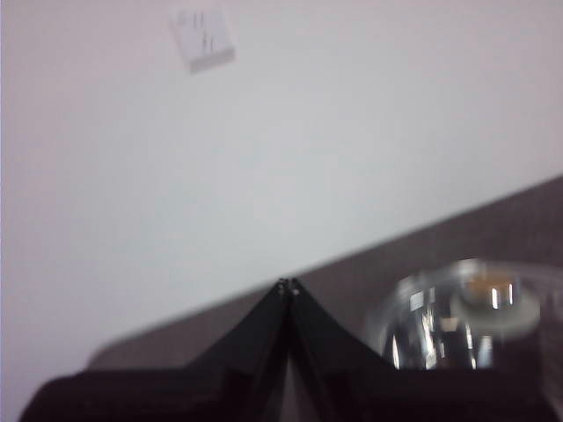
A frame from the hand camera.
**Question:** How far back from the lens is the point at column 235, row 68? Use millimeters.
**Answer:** That's 724 mm.

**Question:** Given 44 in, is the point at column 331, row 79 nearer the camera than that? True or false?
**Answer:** True

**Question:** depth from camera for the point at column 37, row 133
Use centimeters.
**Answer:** Maybe 69.0 cm.

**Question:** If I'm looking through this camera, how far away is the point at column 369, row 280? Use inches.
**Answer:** Roughly 30.4 in from the viewpoint.

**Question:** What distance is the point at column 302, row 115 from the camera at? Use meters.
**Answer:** 0.774 m, roughly.

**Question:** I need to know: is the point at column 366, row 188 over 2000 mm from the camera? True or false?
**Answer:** False

